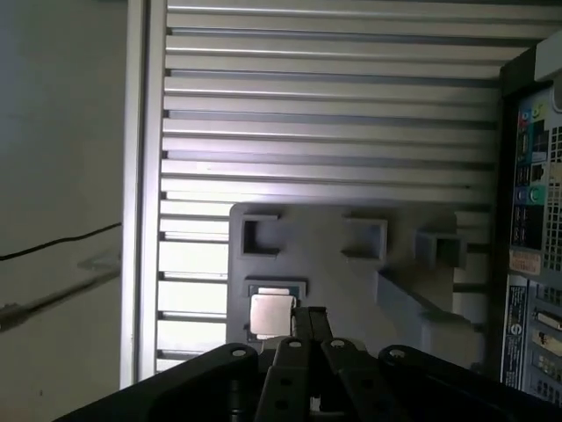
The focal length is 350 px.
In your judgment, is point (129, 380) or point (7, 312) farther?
point (7, 312)

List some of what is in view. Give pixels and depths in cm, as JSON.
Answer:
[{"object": "cpu", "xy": [268, 315], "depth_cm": 32.0}]

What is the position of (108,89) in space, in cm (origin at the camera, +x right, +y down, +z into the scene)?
(-59.2, -43.0, 117.4)

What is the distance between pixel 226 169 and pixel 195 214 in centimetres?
5.4

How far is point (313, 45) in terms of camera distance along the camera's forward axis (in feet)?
1.089

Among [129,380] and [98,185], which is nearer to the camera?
[129,380]

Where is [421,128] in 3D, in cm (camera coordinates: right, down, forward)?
(13.4, -8.3, 33.3)

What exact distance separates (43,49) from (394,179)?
135.7 cm

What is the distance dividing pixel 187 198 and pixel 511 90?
0.311m

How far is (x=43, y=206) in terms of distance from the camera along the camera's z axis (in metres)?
1.194

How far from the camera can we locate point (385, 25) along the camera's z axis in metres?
0.330

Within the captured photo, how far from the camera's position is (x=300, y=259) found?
0.333 meters

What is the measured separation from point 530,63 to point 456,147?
0.281 ft

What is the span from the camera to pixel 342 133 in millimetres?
335

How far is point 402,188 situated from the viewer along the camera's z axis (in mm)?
336

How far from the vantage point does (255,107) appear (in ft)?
1.099

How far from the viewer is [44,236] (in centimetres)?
119.8
